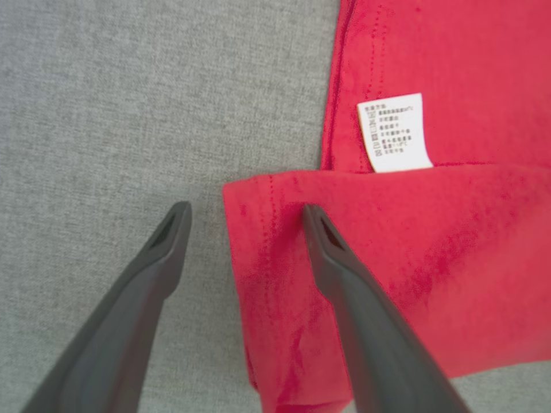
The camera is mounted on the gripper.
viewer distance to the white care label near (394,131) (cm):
12
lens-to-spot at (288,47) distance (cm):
11
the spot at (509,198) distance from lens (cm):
12
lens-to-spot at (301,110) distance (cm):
12
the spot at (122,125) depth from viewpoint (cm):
10
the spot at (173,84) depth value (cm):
11
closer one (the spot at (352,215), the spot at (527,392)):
spot at (352,215)
